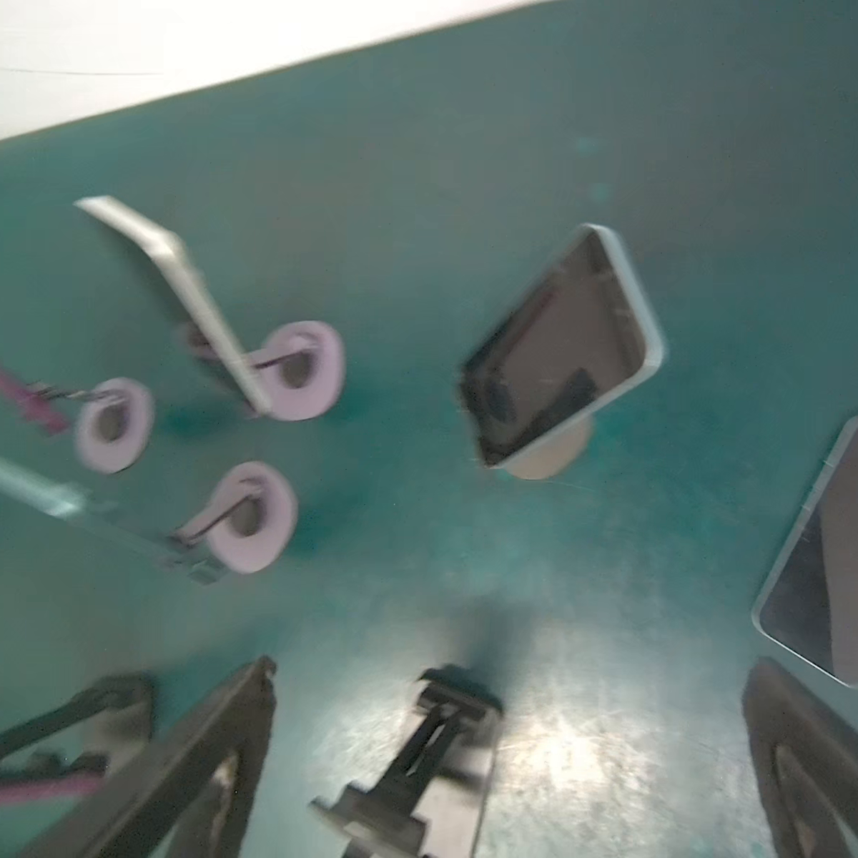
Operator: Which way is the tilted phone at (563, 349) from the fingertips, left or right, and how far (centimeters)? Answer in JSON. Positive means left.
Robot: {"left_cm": -3}
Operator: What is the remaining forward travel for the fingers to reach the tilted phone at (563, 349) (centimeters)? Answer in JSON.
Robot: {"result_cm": 18}
